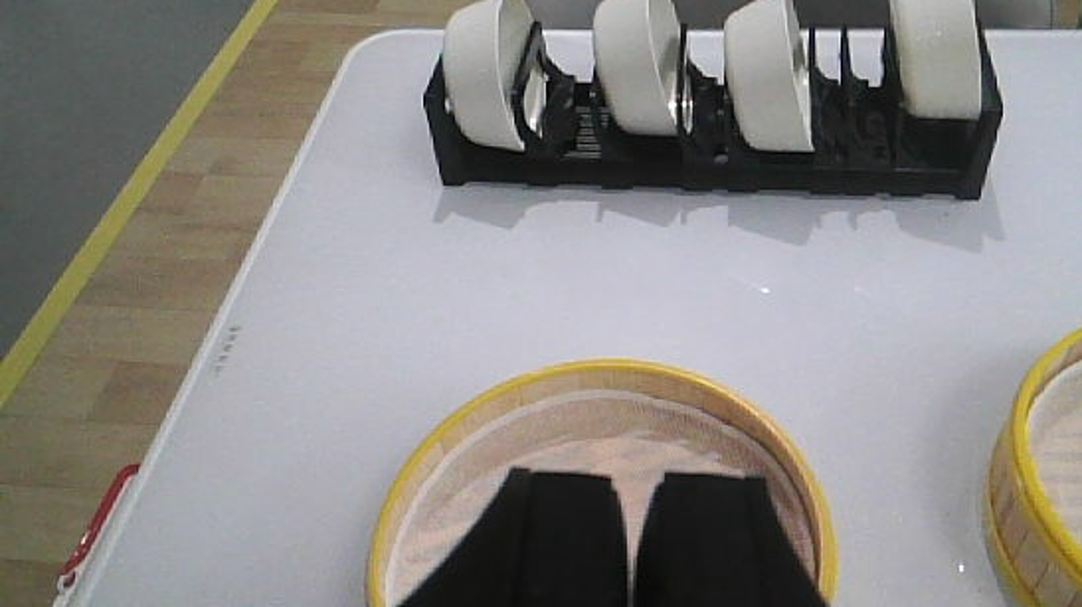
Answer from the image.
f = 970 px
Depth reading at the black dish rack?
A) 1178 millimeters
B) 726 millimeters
B) 726 millimeters
